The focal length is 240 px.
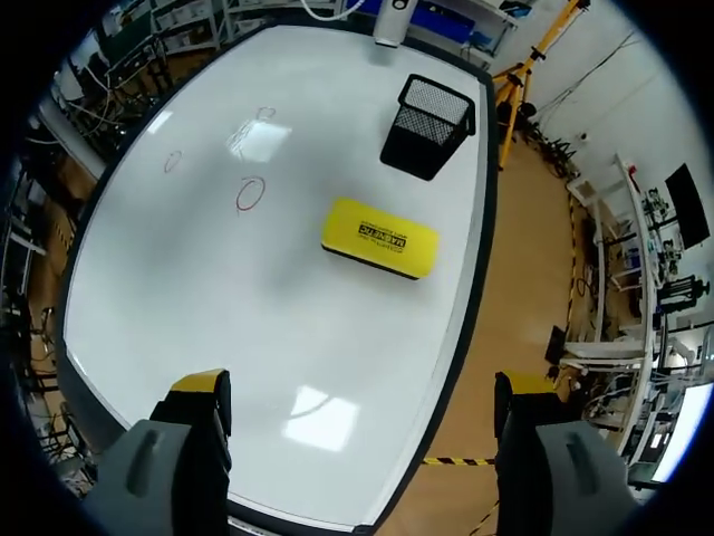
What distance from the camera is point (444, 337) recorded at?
235mm

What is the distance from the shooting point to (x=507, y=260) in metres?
1.205

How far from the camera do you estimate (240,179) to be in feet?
0.766

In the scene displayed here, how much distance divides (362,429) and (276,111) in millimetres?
413

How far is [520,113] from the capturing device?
1.291 m

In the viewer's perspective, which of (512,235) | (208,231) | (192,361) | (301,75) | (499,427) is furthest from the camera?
(512,235)

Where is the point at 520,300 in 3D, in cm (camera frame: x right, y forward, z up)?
(93.8, 116.9, -16.3)

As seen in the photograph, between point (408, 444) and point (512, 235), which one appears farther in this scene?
point (512, 235)

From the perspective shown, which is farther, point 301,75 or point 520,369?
point 520,369

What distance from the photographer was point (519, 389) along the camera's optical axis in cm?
6.7

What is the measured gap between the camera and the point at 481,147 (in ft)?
1.005

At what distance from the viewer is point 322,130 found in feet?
0.864

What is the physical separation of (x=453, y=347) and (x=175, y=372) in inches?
12.21

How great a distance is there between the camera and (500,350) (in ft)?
3.578

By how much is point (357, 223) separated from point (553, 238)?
183.7cm

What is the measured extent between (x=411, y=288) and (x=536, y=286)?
1.437 metres

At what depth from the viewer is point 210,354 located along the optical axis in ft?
0.633

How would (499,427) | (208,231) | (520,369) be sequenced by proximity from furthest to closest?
(520,369)
(208,231)
(499,427)

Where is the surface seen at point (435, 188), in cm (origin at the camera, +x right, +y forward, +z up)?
(9.1, 27.0, 10.6)

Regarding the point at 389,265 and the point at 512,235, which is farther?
the point at 512,235

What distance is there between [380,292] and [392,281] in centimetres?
1.6

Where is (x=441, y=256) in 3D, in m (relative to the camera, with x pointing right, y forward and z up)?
(0.087, 0.252, 0.019)

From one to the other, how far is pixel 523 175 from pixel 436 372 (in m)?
1.870
